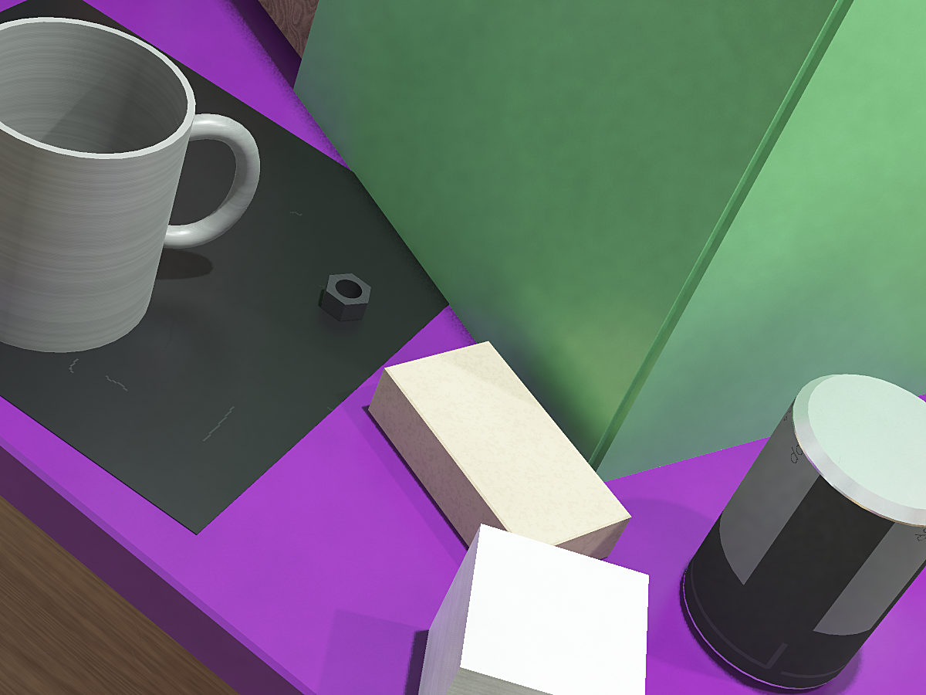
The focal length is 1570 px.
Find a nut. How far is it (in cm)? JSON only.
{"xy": [346, 296], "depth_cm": 70.6}
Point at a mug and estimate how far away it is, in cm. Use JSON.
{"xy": [92, 203], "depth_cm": 57.8}
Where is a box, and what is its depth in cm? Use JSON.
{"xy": [494, 452], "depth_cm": 62.6}
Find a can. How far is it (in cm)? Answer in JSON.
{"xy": [816, 534], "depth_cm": 56.4}
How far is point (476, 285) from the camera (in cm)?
70.6
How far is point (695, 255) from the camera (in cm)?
58.6
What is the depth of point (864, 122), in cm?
57.0
